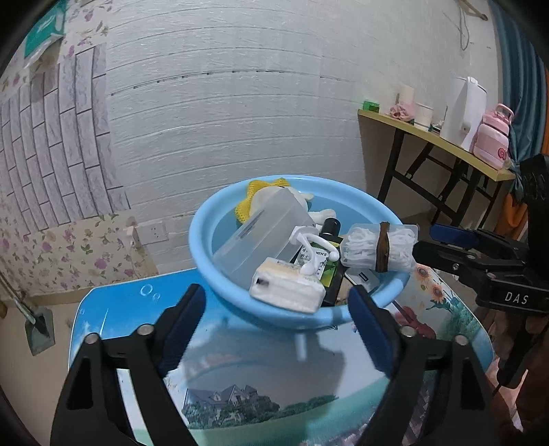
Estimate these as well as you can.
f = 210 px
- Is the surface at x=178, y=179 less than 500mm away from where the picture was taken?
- No.
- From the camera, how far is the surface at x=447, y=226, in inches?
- 6.4in.
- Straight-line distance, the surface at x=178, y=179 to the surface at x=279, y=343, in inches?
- 24.0in.
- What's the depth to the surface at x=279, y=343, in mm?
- 208mm.
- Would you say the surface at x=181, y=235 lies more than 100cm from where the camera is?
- No.
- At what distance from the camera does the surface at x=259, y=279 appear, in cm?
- 13.4cm.
